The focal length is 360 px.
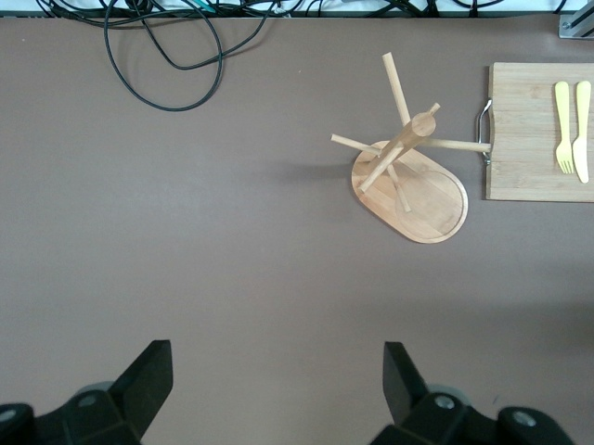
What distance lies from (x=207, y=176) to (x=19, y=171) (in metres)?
0.353

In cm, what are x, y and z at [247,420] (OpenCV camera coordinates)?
(-9.6, 35.6, 65.4)

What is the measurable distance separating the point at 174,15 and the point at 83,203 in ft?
1.260

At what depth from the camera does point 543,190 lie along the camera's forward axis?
62.1cm

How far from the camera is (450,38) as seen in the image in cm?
64.1

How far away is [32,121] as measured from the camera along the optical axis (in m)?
0.663

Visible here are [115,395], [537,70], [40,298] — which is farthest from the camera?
[40,298]

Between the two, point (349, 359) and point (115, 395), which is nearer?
point (115, 395)

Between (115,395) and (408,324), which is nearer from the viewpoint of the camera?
(115,395)

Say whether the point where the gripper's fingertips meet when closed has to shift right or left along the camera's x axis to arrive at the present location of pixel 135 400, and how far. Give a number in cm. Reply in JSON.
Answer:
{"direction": "left", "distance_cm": 4.5}

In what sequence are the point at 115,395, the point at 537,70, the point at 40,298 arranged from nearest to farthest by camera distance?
the point at 115,395
the point at 537,70
the point at 40,298

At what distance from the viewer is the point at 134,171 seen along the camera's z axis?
0.659 metres

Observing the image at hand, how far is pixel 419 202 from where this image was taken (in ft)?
2.081

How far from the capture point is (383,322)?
0.647m

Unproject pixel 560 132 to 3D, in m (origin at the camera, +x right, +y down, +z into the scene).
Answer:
(0.451, -0.163, 0.617)

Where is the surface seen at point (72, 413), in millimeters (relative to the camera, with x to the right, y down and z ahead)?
(-64, 53, 101)

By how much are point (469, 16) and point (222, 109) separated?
47.9 cm

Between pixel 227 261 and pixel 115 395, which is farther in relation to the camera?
pixel 227 261

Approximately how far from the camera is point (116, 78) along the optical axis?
659mm

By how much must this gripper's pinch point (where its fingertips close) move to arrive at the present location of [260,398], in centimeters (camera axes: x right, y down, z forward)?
(-6.2, 25.2, 48.9)

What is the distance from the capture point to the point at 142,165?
659 mm

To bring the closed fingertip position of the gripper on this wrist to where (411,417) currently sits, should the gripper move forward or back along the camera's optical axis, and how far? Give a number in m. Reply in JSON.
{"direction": "back", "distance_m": 0.064}

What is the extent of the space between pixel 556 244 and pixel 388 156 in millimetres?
444

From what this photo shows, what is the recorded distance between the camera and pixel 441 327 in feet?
2.113

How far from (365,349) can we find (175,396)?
358 millimetres

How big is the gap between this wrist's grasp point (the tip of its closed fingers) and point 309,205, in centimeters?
49.7

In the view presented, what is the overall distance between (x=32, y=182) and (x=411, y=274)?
0.718 metres
